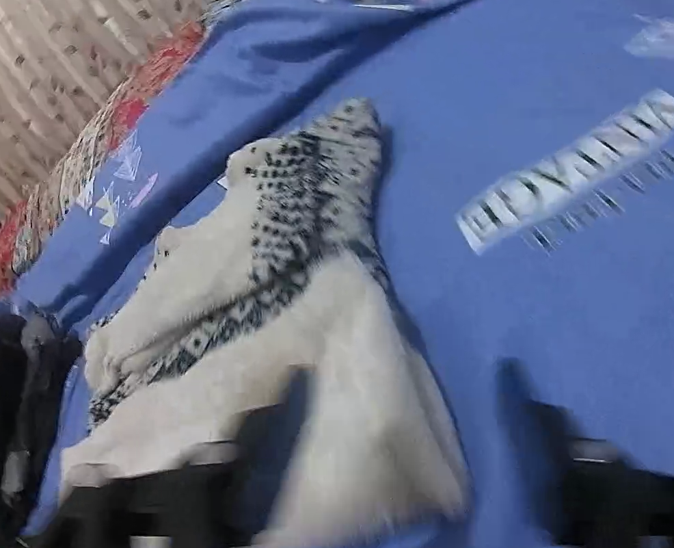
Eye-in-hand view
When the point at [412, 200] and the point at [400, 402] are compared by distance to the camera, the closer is the point at [400, 402].
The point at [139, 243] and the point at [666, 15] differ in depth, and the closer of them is the point at [666, 15].
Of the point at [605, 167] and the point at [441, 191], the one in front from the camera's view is the point at [605, 167].
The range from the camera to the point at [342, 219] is 293 millimetres.
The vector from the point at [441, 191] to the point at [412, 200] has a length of 23 millimetres.
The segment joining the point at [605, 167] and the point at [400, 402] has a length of 169 millimetres.
